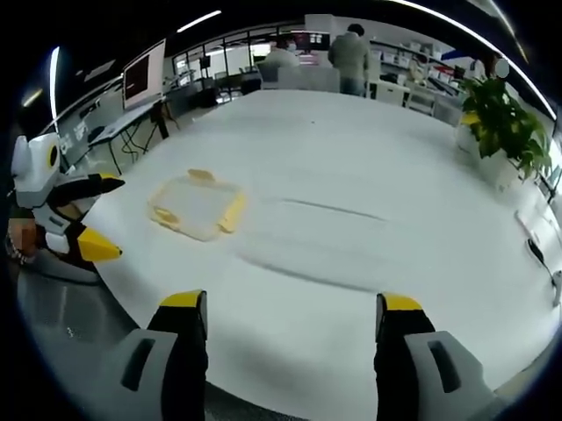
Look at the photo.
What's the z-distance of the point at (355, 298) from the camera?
approximately 6.7 in
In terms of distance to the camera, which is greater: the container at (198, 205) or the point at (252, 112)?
the point at (252, 112)
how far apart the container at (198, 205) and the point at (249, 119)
approximately 16.6 in
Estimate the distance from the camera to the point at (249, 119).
approximately 22.3 in
